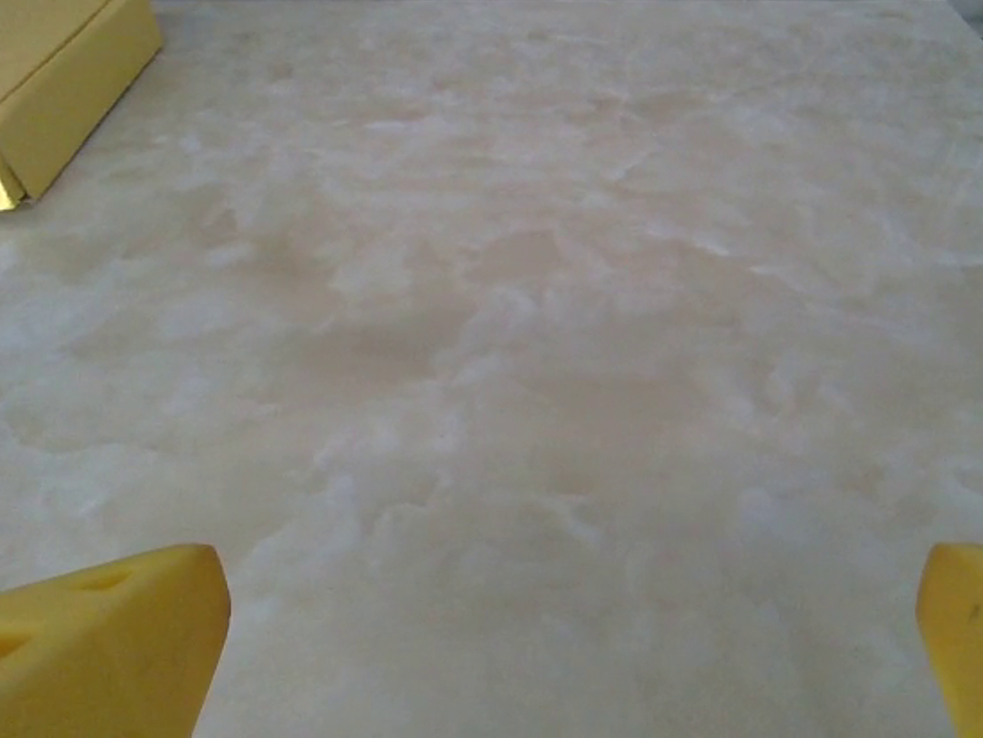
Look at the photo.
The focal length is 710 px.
1. Tell me how the hand must move, in its own frame, to be at the box at <76, 38>.
left 20.8 centimeters, then up 5.0 centimeters, then forward 24.7 centimeters
